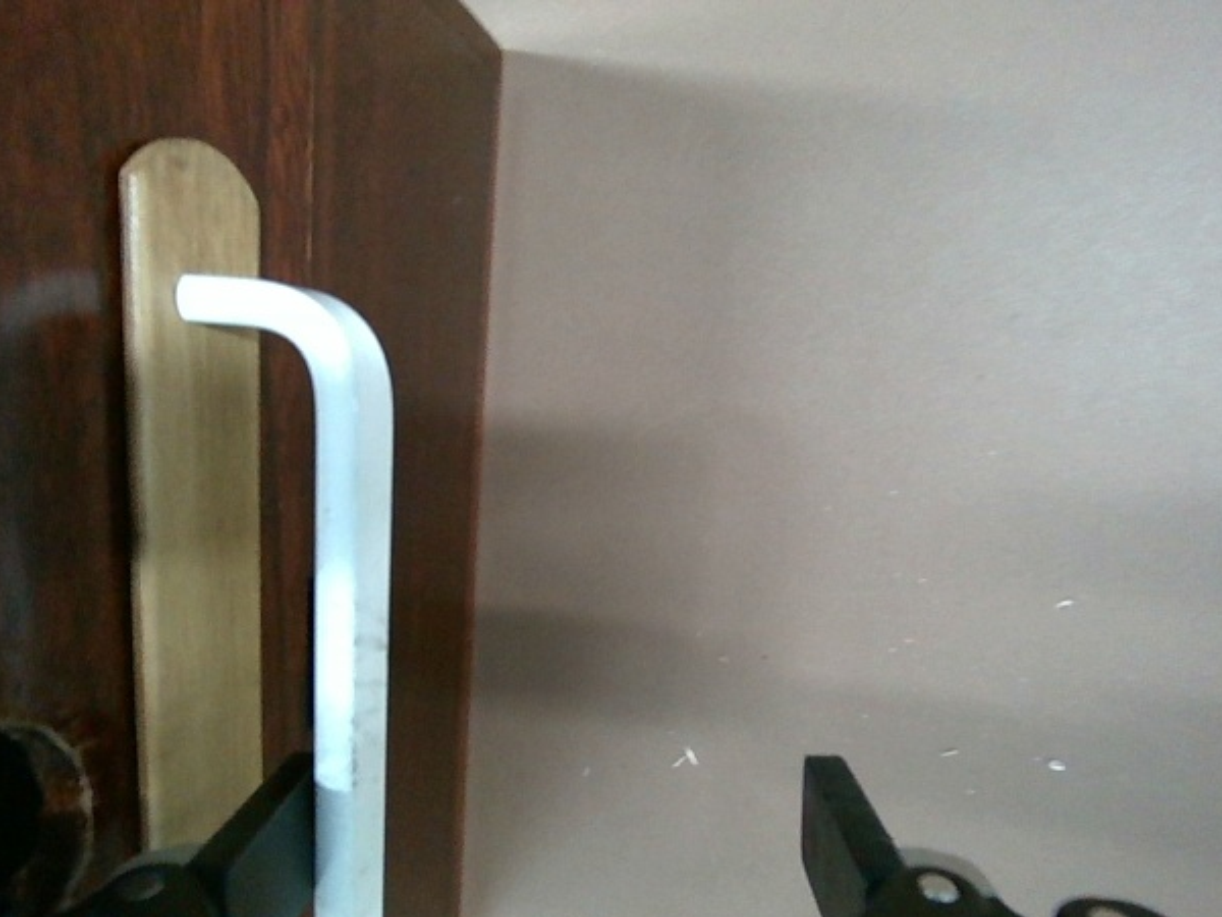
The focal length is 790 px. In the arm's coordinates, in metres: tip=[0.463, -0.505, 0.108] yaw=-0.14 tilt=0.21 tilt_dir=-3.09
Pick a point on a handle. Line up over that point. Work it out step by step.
Handle: pixel (339, 347)
Where the gripper would land: (659, 632)
Error right in the image ~ -0.028 m
Error up in the image ~ 0.091 m
Image right, in the arm's axes = (cos(yaw), sin(yaw)) = (cos(-0.14), sin(-0.14)) = (0.990, -0.140)
Image up, in the arm's axes = (-sin(yaw), cos(yaw)) = (0.140, 0.990)
Move = error right * image right + error up * image up = -0.028 * (0.990, -0.140) + 0.091 * (0.140, 0.990) = (-0.015, 0.094) m
Goal = tip + move = (0.463, -0.505) + (-0.015, 0.094) = (0.448, -0.411) m
Distance to move = sqrt((-0.015)**2 + 0.094**2) = 0.095 m
Lined up already (within 0.02 m)? 0.095 >= 0.02, so no
